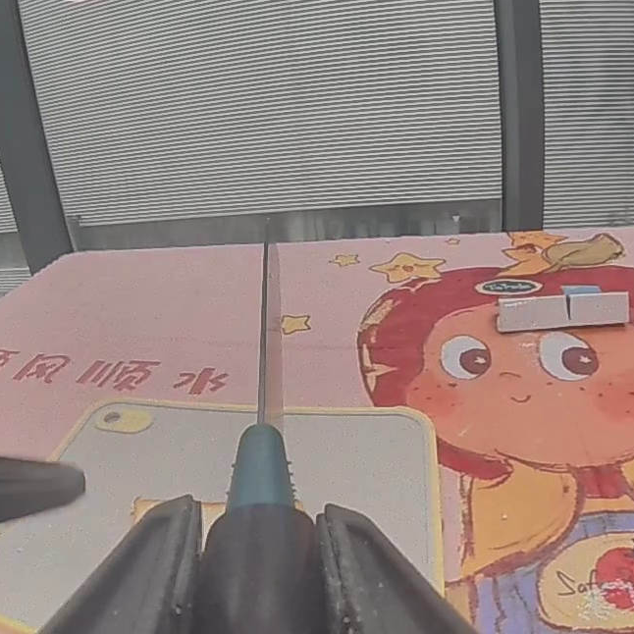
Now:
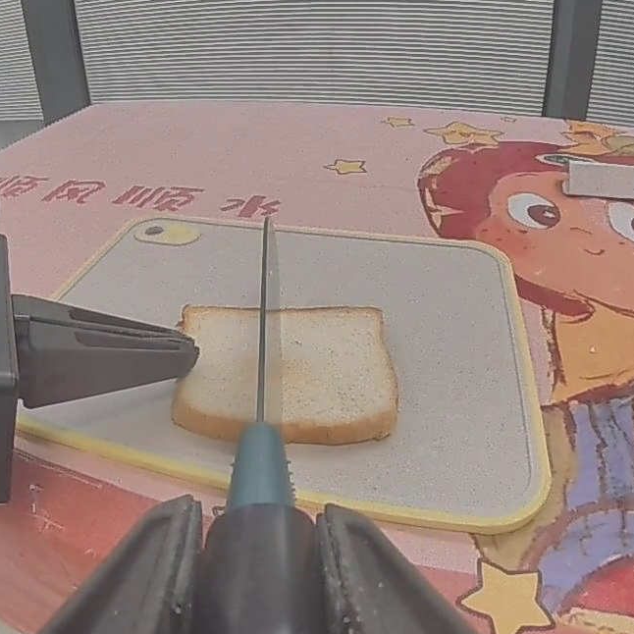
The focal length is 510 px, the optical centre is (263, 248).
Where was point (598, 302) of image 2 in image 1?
[517, 460]
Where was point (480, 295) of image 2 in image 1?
[402, 467]
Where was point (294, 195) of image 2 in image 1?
[241, 365]
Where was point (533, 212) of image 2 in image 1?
[465, 359]
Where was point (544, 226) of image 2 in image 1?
[474, 375]
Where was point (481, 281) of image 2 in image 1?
[405, 450]
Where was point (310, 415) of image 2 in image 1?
hidden
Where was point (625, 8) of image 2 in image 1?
[578, 63]
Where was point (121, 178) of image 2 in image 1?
[88, 339]
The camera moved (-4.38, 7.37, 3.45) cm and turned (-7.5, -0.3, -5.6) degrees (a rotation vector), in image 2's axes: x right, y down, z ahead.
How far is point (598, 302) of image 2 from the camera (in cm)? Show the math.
Same point in image 1: (517, 460)
Lens distortion: too large to triangulate
Estimated depth ≈ 25.1 cm
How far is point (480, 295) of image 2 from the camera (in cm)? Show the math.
Same point in image 1: (402, 467)
Lens distortion: too large to triangulate
Estimated depth ≈ 26.0 cm
